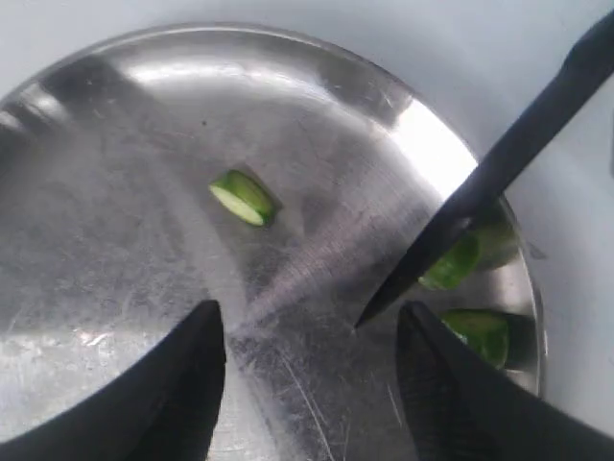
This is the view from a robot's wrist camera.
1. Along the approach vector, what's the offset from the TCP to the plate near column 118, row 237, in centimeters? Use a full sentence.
To be level with the plate near column 118, row 237, the gripper must still advance 8.0 centimeters.
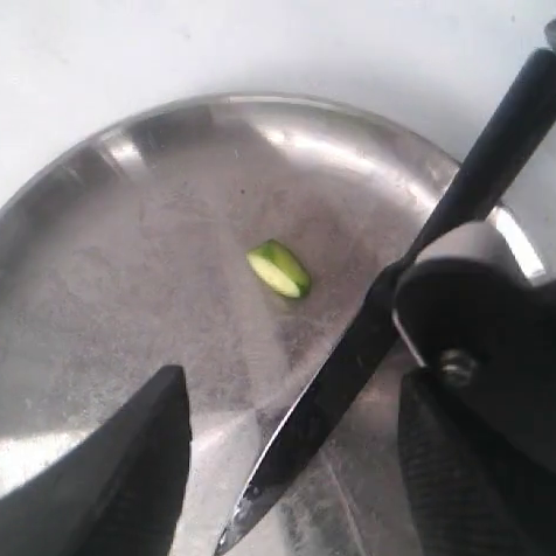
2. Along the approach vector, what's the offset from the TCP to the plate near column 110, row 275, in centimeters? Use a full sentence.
To be level with the plate near column 110, row 275, the gripper must still advance 11.8 centimeters.
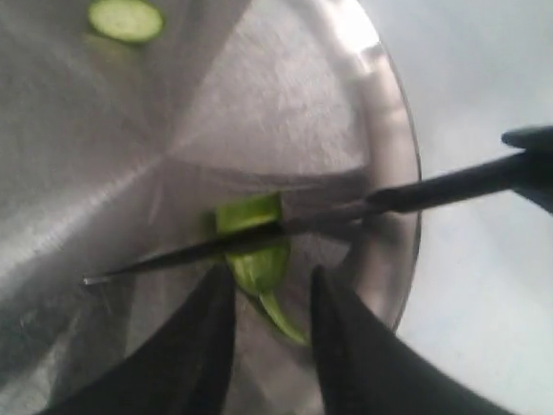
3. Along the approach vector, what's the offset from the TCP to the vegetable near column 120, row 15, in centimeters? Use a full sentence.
To be level with the vegetable near column 120, row 15, the gripper must still advance 8.0 centimeters.
